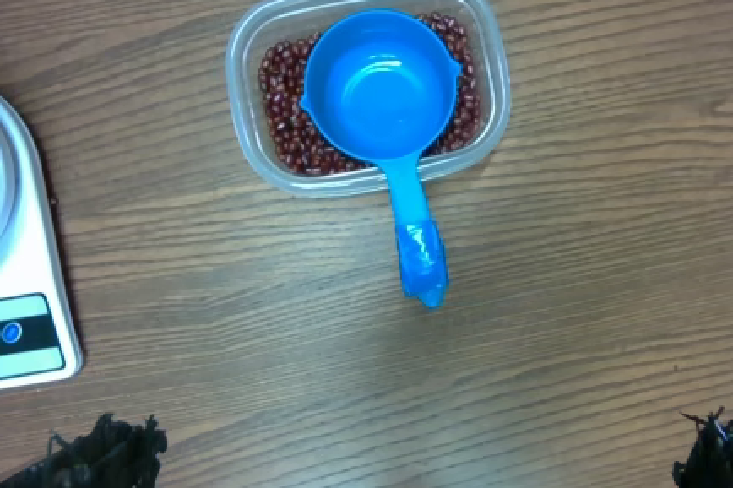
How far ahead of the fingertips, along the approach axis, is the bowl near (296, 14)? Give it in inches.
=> Roughly 10.8 inches ahead of the tips.
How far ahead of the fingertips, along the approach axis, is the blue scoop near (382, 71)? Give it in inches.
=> Roughly 11.6 inches ahead of the tips.
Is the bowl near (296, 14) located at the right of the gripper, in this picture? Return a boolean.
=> false
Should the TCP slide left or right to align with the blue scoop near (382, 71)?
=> Hmm, left.
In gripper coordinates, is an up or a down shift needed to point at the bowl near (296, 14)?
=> Move up.
